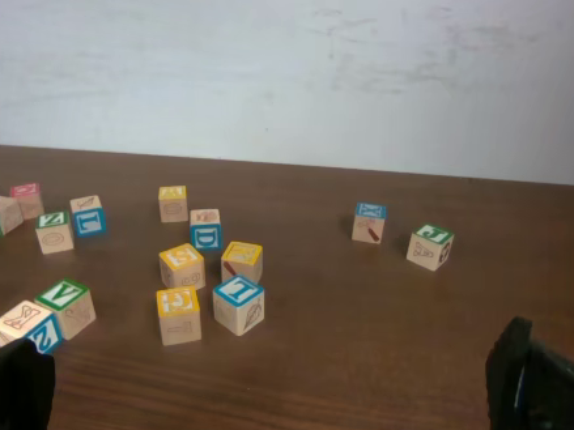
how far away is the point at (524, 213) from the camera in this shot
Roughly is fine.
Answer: It's about 0.53 m away.
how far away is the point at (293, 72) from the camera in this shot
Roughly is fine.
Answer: It's about 0.57 m away.
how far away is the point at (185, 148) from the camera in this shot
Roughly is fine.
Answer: It's about 0.64 m away.
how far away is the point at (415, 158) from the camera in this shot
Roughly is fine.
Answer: It's about 0.61 m away.
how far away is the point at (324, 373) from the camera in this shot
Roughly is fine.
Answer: It's about 0.31 m away.
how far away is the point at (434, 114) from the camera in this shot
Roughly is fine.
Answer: It's about 0.58 m away.
